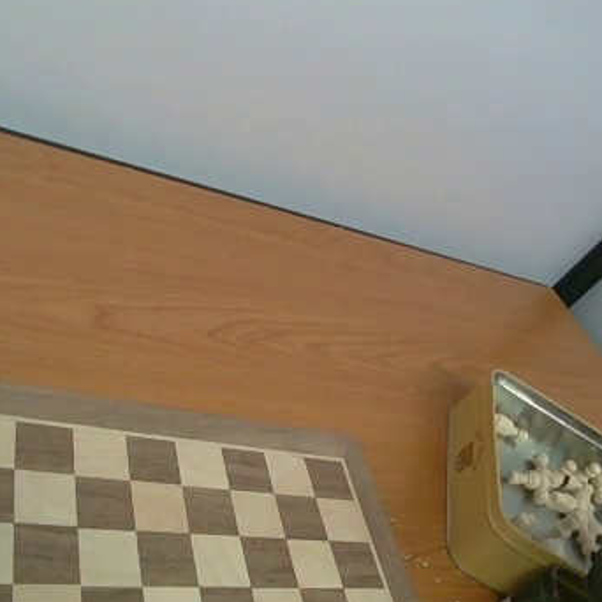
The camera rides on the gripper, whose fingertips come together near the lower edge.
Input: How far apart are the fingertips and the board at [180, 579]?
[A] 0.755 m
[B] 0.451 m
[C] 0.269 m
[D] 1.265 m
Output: [C]
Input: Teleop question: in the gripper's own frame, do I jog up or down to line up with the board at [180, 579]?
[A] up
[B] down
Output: [B]
